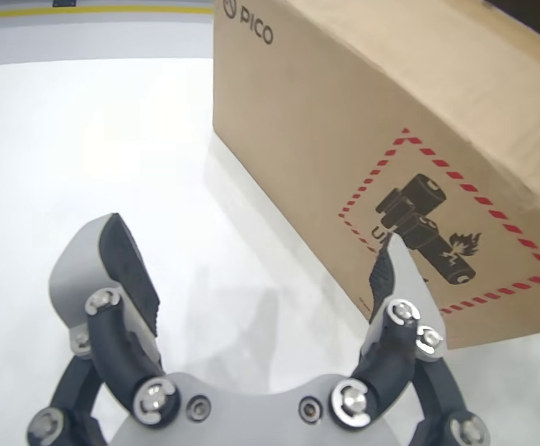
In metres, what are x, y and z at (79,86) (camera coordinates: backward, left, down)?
(-0.310, 0.238, -0.171)

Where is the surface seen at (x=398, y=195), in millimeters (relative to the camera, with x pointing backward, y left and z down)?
(-162, -76, -16)

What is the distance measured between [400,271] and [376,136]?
0.289ft

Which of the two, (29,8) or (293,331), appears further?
(29,8)

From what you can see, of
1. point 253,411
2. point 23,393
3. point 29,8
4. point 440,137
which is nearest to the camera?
point 253,411

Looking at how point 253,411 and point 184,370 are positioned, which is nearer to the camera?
point 253,411

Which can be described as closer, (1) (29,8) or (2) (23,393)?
(2) (23,393)

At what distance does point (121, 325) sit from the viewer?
0.074m

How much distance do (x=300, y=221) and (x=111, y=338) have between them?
20.1 cm

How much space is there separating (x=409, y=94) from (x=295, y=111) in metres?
0.083

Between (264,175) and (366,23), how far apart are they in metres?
0.148

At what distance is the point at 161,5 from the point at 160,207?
216.4 centimetres

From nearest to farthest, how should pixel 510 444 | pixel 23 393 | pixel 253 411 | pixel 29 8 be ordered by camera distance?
pixel 253 411, pixel 23 393, pixel 510 444, pixel 29 8

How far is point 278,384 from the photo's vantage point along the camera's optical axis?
0.643ft

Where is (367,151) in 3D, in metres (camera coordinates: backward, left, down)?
(-0.165, -0.059, -0.043)

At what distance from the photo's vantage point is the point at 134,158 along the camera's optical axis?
0.272 metres

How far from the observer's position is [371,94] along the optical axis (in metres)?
0.147

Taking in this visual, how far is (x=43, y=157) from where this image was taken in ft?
0.819

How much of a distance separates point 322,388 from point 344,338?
180mm

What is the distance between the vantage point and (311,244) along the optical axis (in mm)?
255

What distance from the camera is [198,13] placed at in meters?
1.751

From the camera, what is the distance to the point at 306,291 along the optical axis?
0.237 metres

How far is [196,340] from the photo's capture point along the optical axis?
19.9cm
